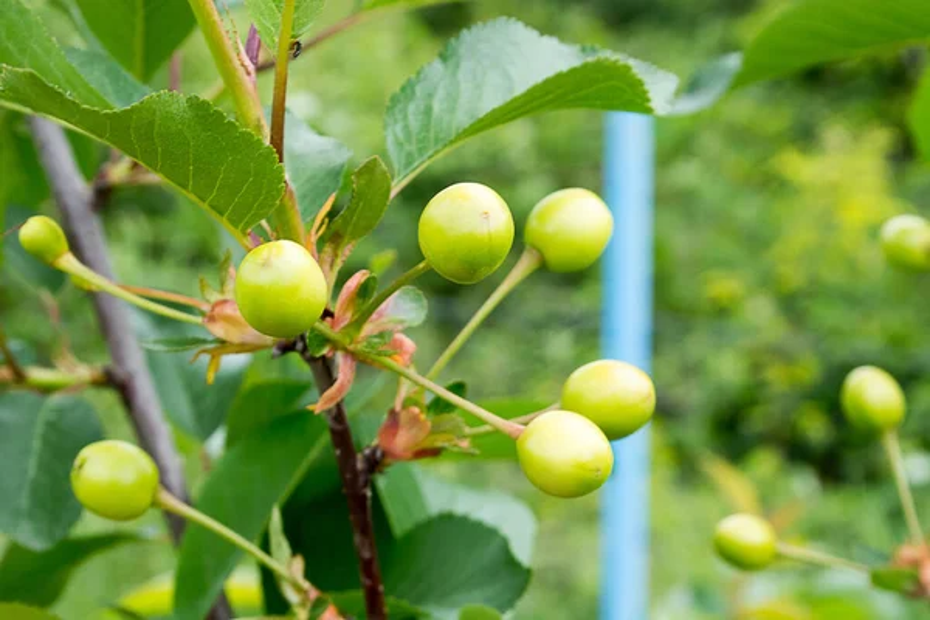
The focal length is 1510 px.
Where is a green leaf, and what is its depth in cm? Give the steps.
Position in the image: (510, 87)
Edges: (389, 112), (671, 75)
Size in pixels = sqrt((671 - 389)^2 + (112 - 75)^2) = 284 px
True size ≈ 3.9 cm
Depth = focal length * true size / size in pixels = 1510 * 3.9 / 284 = 20.7 cm
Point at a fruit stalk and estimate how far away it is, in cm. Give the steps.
Position in the image: (444, 394)
Edges: (354, 351), (521, 433)
Size in pixels = sqrt((521 - 354)^2 + (433 - 351)^2) = 186 px
True size ≈ 2.2 cm
Depth = focal length * true size / size in pixels = 1510 * 2.2 / 186 = 17.9 cm
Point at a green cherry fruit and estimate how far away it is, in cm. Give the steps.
Position in the image: (465, 233)
Edges: (453, 281), (478, 183)
Size in pixels = sqrt((478 - 453)^2 + (281 - 183)^2) = 101 px
True size ≈ 1.2 cm
Depth = focal length * true size / size in pixels = 1510 * 1.2 / 101 = 17.9 cm
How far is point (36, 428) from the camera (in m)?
0.255
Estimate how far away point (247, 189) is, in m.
0.172
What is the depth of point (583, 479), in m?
0.173
